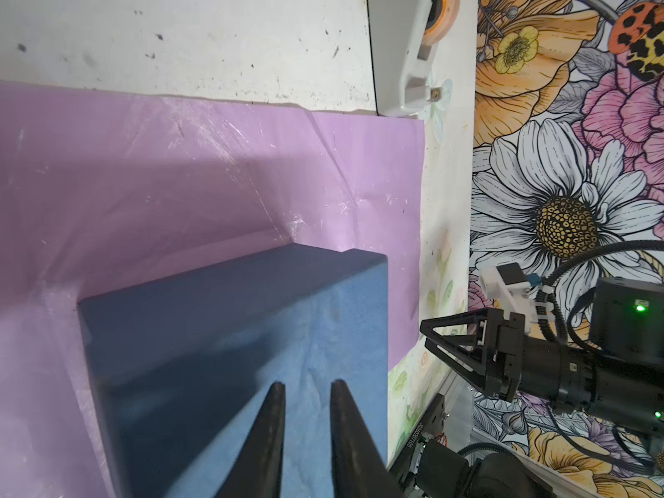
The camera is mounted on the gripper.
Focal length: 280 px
more distant of pixel [610, 238] / pixel [267, 44]:
pixel [610, 238]
estimated 3D distance, pixel [561, 477] to pixel [610, 238] (cm):
48.9
farther from viewpoint pixel [401, 194] vs pixel [497, 414]:
pixel [497, 414]
further back: pixel [118, 257] or pixel [561, 477]:
pixel [561, 477]
distance camera to pixel [425, 114] (cm):
34.2
pixel [118, 257] to pixel [401, 194] dist (cm):
26.9
